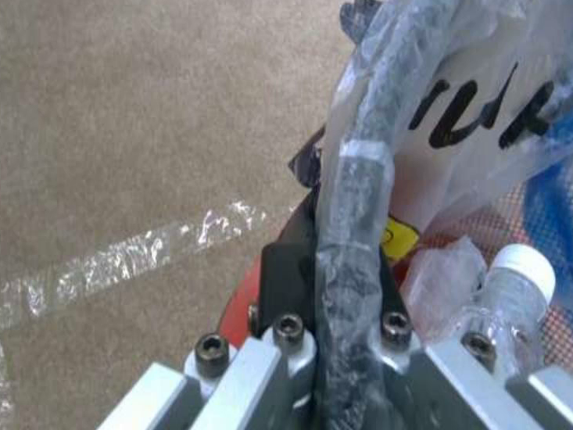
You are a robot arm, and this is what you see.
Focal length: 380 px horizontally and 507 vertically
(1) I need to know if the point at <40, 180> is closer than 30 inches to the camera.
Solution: yes
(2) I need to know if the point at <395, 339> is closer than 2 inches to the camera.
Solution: no
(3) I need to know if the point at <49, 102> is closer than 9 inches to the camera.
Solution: no
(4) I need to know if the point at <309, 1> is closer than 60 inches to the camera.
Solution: yes
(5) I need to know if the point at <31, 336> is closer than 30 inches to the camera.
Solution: yes
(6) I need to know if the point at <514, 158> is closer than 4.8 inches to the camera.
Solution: no
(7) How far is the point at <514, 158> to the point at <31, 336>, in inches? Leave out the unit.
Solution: 20
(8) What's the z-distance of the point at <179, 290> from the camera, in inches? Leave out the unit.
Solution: 21
